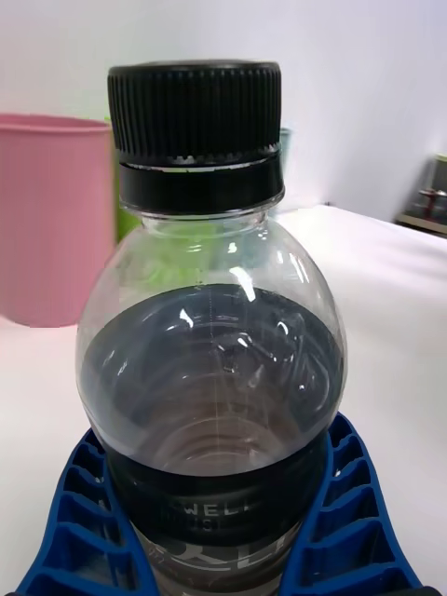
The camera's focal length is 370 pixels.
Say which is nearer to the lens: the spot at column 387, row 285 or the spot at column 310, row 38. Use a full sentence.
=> In the depth comparison of the spot at column 387, row 285 and the spot at column 310, row 38, the closer one is the spot at column 387, row 285.
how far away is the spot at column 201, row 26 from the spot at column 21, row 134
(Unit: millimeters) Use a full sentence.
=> The spot at column 201, row 26 lies at a distance from the spot at column 21, row 134 of about 413 mm.
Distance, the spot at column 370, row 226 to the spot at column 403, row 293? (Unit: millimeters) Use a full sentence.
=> Taking depth into account, the spot at column 370, row 226 and the spot at column 403, row 293 are 389 mm apart.
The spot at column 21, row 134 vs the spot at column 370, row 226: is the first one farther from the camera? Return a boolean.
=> false
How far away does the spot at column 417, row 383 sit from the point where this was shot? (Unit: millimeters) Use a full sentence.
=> The spot at column 417, row 383 is at a depth of 403 mm.
